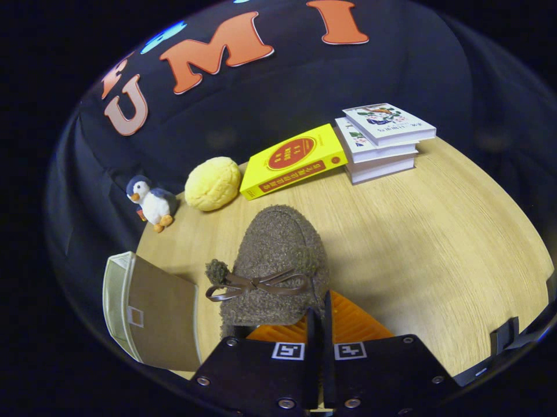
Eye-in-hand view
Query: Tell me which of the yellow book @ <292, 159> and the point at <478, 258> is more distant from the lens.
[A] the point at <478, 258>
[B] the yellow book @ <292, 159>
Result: B
